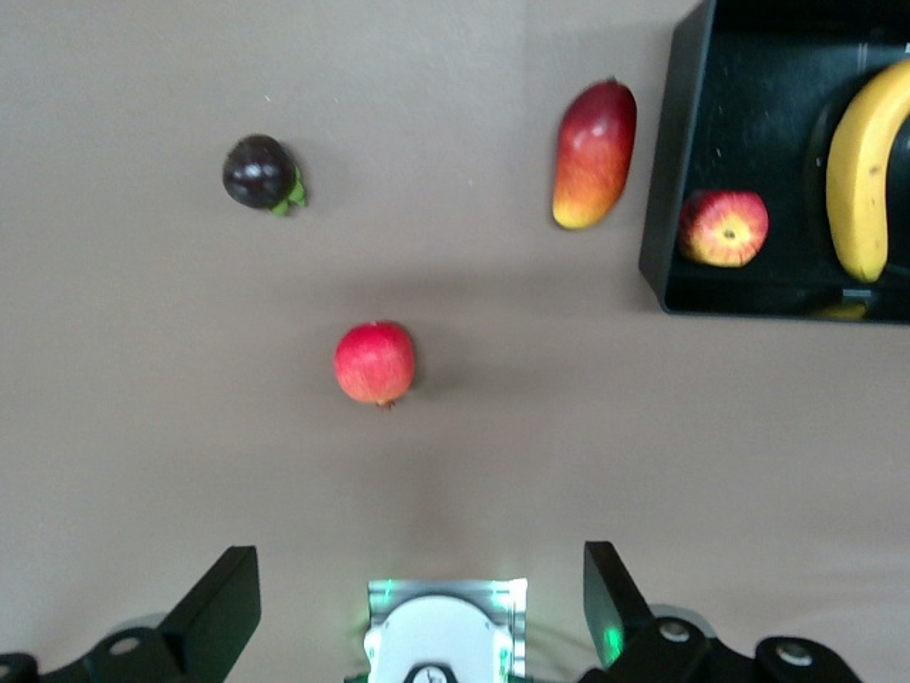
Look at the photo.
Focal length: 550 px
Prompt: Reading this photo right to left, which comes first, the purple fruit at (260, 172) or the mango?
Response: the mango

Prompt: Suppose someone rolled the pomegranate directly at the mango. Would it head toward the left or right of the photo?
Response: right

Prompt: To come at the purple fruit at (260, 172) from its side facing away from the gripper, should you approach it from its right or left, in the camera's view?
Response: left

